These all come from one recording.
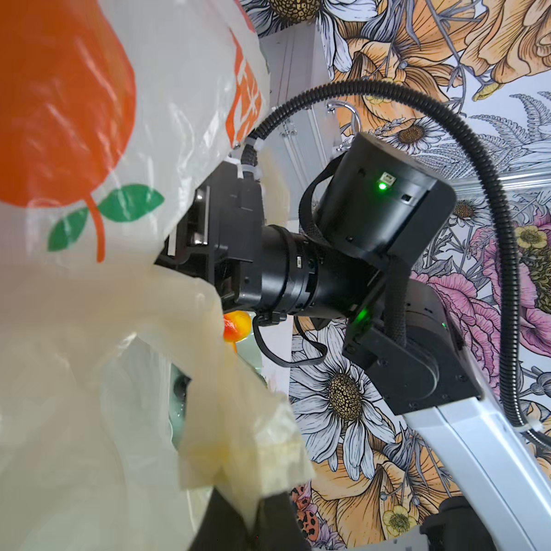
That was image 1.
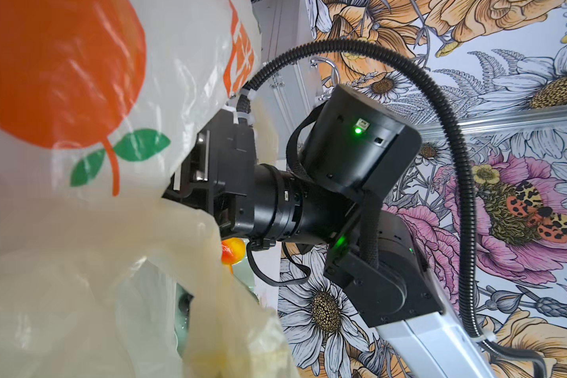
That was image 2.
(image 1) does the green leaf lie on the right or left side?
left
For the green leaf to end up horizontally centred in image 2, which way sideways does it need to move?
right
